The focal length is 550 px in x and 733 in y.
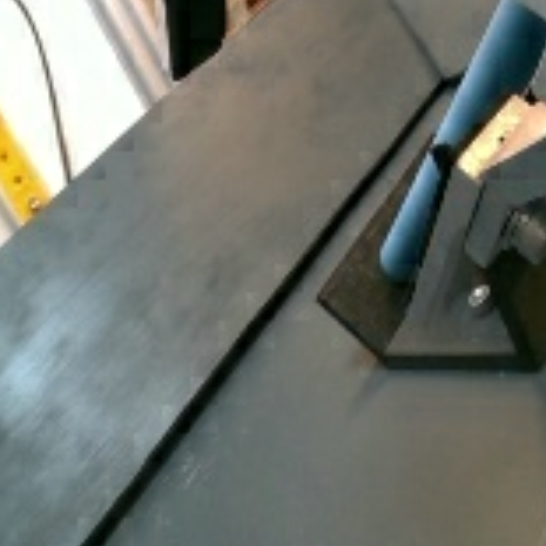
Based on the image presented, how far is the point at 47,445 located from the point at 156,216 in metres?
0.16

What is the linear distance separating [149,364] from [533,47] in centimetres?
28.4

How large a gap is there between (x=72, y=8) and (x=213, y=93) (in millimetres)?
181

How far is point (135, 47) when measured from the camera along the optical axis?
58.4cm

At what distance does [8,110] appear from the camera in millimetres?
536

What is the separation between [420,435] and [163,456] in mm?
195

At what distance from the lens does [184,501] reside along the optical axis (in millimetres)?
306

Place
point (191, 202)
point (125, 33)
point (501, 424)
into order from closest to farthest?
point (501, 424) < point (191, 202) < point (125, 33)

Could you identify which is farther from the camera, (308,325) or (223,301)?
(223,301)

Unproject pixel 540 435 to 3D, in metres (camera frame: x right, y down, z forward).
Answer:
(0.089, 0.040, 0.184)

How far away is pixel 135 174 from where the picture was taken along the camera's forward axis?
1.558 feet

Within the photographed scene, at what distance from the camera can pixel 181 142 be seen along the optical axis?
49.3 cm

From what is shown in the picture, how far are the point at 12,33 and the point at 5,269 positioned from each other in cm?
21.5

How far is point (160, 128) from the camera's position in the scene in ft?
1.65

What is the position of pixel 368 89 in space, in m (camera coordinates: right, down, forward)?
(0.090, -0.131, 0.525)

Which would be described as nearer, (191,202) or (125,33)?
(191,202)

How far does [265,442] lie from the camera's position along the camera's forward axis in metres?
0.29

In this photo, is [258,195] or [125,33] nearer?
[258,195]

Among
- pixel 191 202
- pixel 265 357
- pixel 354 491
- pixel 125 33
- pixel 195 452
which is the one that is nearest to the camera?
pixel 354 491

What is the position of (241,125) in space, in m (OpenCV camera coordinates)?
(-0.029, -0.101, 0.503)

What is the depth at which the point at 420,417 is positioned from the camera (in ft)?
0.75

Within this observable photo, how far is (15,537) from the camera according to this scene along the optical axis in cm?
32.8

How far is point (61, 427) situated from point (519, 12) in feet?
1.04
